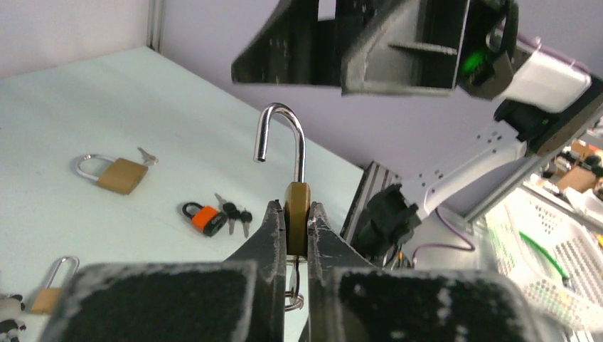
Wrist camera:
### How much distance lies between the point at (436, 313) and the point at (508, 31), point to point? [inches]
approx 12.8 in

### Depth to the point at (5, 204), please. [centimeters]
Somewhere near 41.4 cm.

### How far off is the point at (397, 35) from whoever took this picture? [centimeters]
The camera is 14.8 cm from the point at (397, 35).

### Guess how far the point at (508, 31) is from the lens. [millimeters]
It's 272 mm away.

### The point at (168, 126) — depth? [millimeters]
It's 653 mm away.

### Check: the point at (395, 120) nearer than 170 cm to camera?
yes

